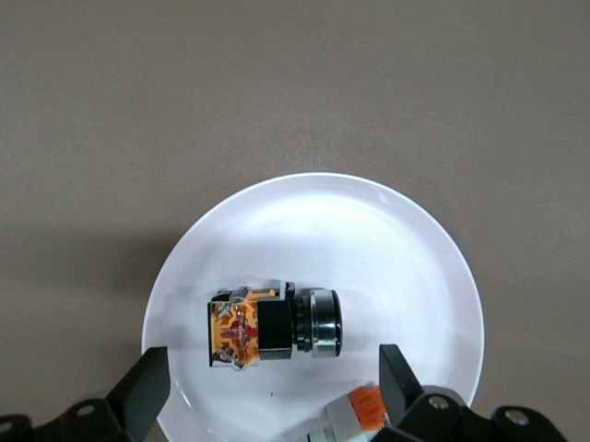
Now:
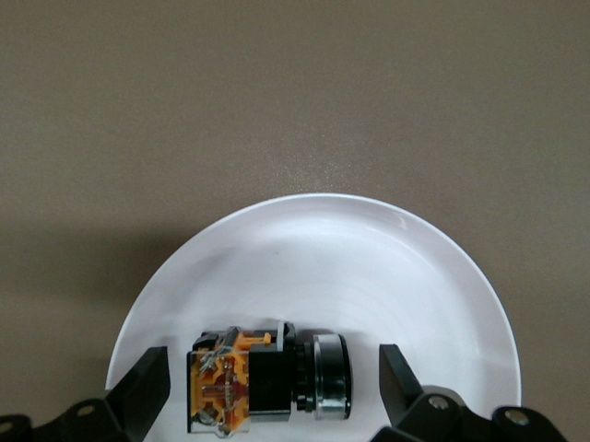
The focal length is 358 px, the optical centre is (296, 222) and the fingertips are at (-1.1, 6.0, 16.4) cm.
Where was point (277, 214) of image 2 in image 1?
[277, 191]
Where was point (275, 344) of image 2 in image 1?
[278, 296]
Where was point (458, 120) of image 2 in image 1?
[431, 109]
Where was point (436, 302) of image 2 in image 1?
[414, 265]
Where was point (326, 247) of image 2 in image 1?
[320, 219]
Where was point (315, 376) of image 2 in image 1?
[312, 322]
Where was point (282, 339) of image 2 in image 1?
[284, 293]
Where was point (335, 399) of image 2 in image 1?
[327, 339]
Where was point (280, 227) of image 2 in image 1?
[280, 203]
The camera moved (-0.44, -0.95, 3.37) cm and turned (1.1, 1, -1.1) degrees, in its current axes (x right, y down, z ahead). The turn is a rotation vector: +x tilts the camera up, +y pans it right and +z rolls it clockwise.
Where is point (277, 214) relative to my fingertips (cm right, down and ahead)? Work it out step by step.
Match in image 1: (277, 191)
Lens distortion: small
With the camera's turn undone = (277, 191) rotated by (-1.1, -1, 1.1) degrees = (271, 197)
Parallax in y = 197 - 214 = -17 px
Pixels from centre = 197 - 222 = -25 px
Depth = (focal length * move down - pixels from centre * move ahead) / parallax = (358 * (-0.95) - (-25) * 3.37) / (-17) = (-340.1 - (-84.25)) / (-17) = -255.85 / (-17) = 15.0 cm
Right of the camera = (x - centre x) * depth / focal length = (277 - 296) * 15.0 / 358 = -0.8 cm
Down from the camera = (y - centre y) * depth / focal length = (214 - 222) * 15.0 / 358 = -0.3 cm
From the fingertips = (right, down, depth) - fingertips = (-0.8, -0.3, 15.0) - (-1.1, 6.0, 16.4) = (0.3, -6.3, -1.4) cm
If I closed now, would that point be between the fingertips? no
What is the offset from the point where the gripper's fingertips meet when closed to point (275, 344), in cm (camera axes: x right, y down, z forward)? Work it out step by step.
Match in image 1: (278, 296)
Lens distortion: small
With the camera's turn undone = (278, 296) rotated by (-1.1, -1, 1.1) degrees = (270, 303)
Parallax in y = 303 - 344 = -41 px
Pixels from centre = 303 - 222 = 81 px
Depth = (focal length * move down - pixels from centre * move ahead) / parallax = (358 * (-0.95) - 81 * 3.37) / (-41) = (-340.1 - 272.97) / (-41) = -613.07 / (-41) = 15.0 cm
Right of the camera = (x - centre x) * depth / focal length = (275 - 296) * 15.0 / 358 = -0.9 cm
Down from the camera = (y - centre y) * depth / focal length = (344 - 222) * 15.0 / 358 = 5.1 cm
From the fingertips = (right, down, depth) - fingertips = (-0.9, 5.1, 15.0) - (-1.1, 6.0, 16.4) = (0.2, -0.9, -1.4) cm
If I closed now, would that point be between the fingertips? yes
